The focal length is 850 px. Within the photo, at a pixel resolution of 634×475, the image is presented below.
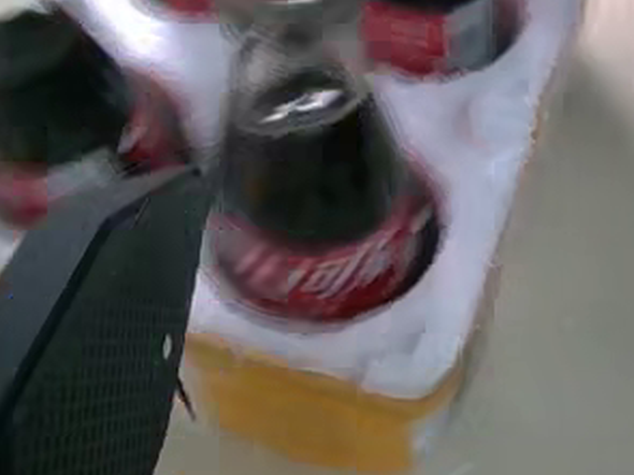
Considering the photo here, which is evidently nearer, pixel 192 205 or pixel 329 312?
pixel 192 205

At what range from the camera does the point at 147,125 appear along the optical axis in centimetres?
23.9

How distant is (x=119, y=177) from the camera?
0.23m

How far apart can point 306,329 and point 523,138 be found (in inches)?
3.43

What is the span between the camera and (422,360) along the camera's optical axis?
0.21 meters

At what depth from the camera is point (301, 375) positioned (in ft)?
0.70

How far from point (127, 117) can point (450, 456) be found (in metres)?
0.15

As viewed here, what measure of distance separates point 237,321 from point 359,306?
0.03 metres

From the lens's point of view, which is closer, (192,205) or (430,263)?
(192,205)

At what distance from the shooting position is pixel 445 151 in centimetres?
24.9

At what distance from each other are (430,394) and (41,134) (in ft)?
0.38

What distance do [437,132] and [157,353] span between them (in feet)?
0.57

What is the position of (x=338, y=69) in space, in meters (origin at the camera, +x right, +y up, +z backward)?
(0.005, 0.036, -0.180)

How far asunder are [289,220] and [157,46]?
0.12m

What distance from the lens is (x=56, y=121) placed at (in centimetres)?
22.0

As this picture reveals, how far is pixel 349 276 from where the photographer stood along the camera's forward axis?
206 millimetres

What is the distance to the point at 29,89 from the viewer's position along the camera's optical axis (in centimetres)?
21.3

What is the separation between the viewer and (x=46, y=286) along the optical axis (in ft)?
0.23

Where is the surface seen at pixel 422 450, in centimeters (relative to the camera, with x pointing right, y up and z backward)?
(3.5, -6.9, -28.5)

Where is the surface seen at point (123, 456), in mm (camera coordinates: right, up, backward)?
(-17, -19, -80)
